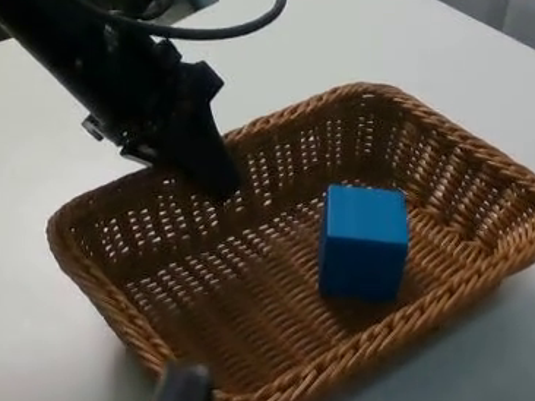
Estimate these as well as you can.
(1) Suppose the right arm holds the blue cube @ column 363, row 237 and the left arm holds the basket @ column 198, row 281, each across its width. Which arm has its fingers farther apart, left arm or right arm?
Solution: left arm
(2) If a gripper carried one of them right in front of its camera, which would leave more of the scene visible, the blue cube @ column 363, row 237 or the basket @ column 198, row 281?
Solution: the blue cube
